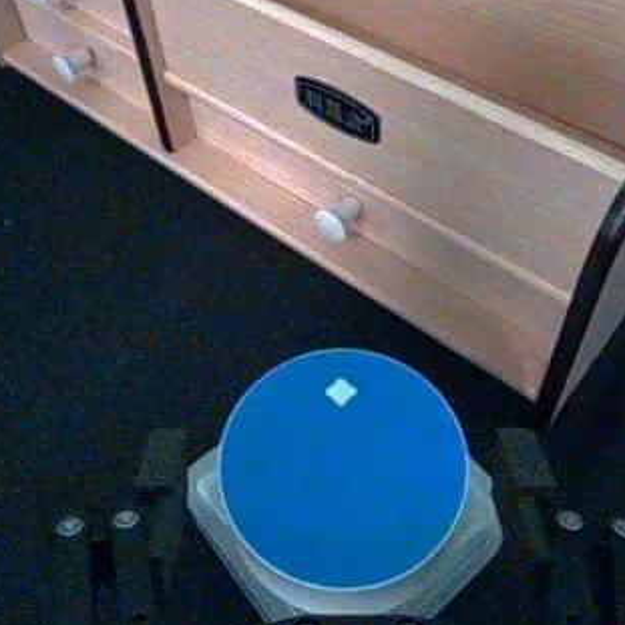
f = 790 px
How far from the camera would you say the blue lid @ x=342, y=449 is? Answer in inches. 6.4 in or so.
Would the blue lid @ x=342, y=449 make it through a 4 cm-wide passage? Nope.
